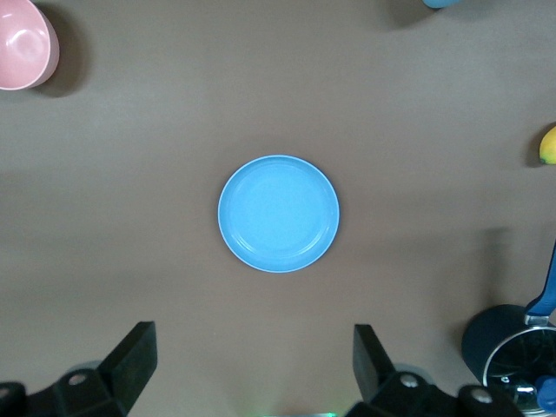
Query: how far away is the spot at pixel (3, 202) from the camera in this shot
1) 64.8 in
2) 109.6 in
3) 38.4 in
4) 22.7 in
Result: 4) 22.7 in
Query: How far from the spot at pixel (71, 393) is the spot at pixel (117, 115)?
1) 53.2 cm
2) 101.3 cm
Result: 1) 53.2 cm
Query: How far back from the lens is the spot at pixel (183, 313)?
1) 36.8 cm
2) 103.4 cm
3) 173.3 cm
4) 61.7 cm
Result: 4) 61.7 cm
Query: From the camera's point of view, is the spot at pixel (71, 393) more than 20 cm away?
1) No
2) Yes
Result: 1) No
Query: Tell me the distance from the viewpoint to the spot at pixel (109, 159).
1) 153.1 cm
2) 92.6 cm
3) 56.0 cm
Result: 3) 56.0 cm
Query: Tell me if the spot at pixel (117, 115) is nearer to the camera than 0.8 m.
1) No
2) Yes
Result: 2) Yes
